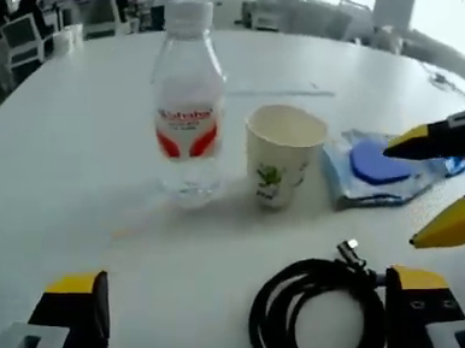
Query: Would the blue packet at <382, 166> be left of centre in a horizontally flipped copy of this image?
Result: Yes
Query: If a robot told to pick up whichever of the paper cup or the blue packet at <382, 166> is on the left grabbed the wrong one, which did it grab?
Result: The blue packet
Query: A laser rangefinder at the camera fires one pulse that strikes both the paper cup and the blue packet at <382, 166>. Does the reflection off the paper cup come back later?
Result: No
